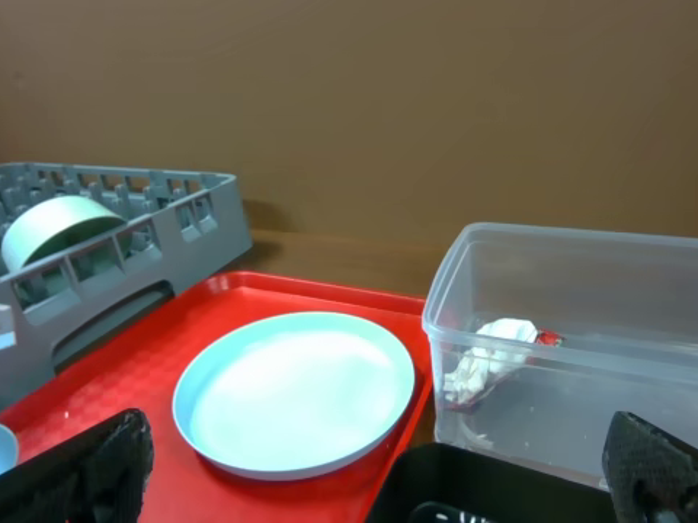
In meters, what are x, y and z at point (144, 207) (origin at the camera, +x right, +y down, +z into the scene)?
(-0.301, -0.081, 0.716)

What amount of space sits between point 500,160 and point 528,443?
0.372 meters

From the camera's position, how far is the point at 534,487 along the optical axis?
251 millimetres

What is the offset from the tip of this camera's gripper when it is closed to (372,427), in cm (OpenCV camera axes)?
(1.2, 8.6, 24.6)

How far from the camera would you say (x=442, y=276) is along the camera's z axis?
0.331 metres

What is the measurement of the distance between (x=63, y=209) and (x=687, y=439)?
518 mm

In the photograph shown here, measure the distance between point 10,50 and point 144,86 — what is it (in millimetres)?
261

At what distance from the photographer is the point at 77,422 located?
375 mm

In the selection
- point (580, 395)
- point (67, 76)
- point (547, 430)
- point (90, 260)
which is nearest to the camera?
point (580, 395)

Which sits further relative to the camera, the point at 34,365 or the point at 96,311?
the point at 96,311

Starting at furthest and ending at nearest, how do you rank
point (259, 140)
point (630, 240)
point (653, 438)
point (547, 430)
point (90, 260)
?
point (259, 140), point (90, 260), point (630, 240), point (547, 430), point (653, 438)

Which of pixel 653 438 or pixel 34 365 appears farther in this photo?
pixel 34 365

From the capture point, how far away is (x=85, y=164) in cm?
77.8

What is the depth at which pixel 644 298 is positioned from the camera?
0.384 meters

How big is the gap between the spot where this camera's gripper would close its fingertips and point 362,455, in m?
0.244

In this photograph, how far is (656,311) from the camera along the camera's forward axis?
0.386m

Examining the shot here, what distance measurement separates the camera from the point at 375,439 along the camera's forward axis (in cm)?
31.8

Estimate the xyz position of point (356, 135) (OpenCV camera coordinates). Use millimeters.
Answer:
(12, -165, 620)

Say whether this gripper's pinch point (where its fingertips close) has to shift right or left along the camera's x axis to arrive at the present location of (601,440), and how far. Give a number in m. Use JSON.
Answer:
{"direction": "right", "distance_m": 0.141}

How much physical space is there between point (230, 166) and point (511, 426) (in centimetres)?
56.9

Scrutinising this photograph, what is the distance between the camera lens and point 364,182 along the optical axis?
0.645 metres

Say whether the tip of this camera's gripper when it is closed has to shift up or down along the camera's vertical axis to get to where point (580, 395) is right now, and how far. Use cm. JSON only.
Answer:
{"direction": "down", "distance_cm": 4.0}

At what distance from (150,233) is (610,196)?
0.520 m

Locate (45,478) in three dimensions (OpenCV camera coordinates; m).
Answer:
(-0.043, 0.031, 0.069)

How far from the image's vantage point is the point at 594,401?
25.3 cm

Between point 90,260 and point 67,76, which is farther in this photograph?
point 67,76

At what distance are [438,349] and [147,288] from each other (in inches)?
14.02
